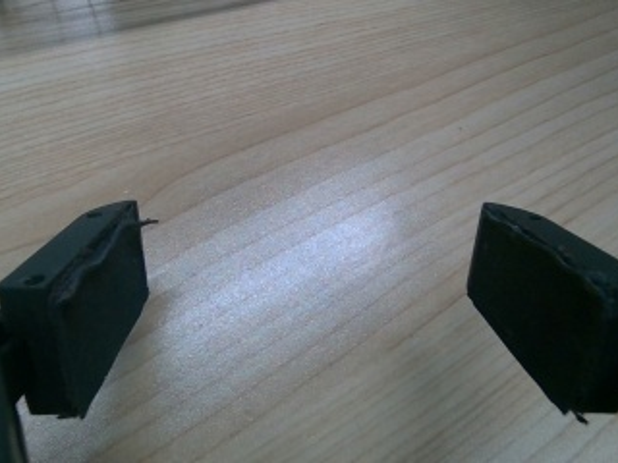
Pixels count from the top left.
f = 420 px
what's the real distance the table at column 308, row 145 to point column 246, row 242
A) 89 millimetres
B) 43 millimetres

B)

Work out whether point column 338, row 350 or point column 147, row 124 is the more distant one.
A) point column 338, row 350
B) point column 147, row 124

B)

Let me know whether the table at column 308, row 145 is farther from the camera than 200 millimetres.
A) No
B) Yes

A)

